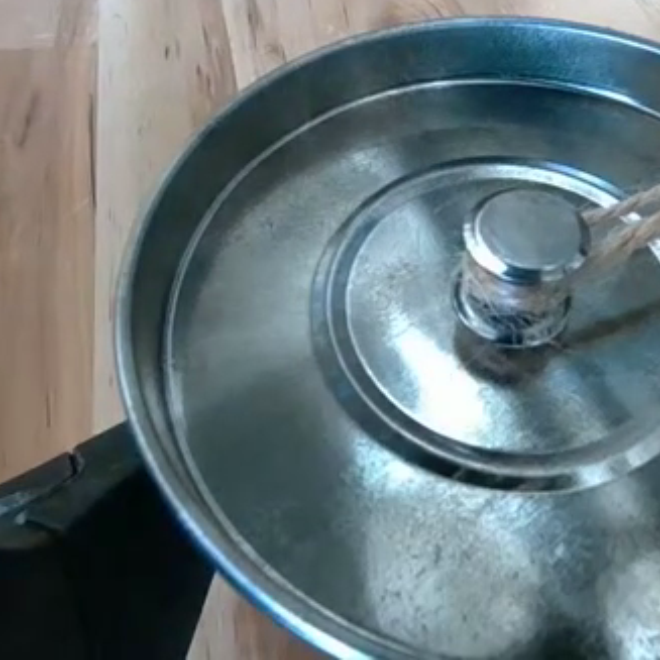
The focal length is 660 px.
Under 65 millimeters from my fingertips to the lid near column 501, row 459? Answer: yep
